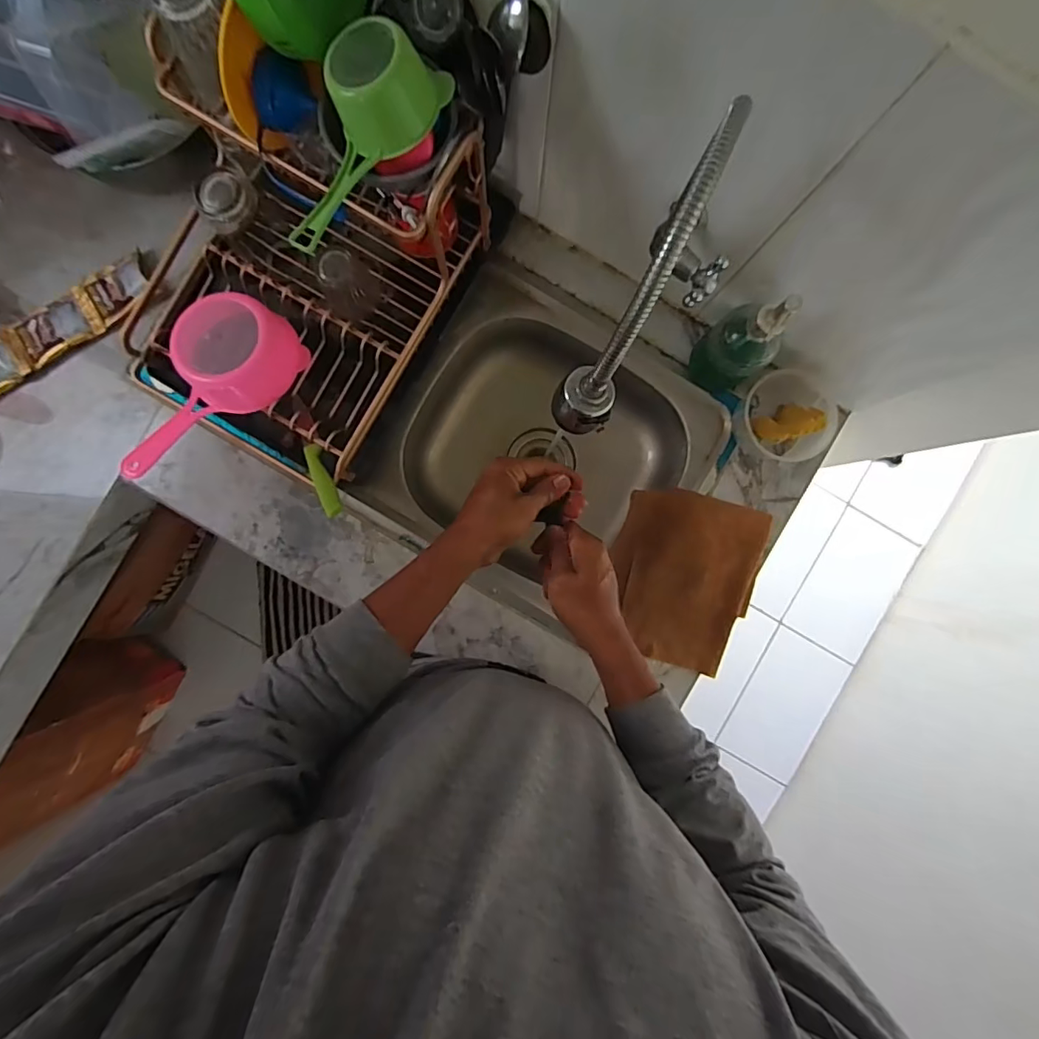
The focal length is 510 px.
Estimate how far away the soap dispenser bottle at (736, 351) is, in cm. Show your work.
Edges: (693, 383), (800, 298)
Physical size ≈ 15.9 cm
Size in pixels = √((800 − 693)² + (383 − 298)²) = 137 px
Depth = focal length × physical size ÷ size in pixels = 510 × 15.9 ÷ 137 = 59.2 cm
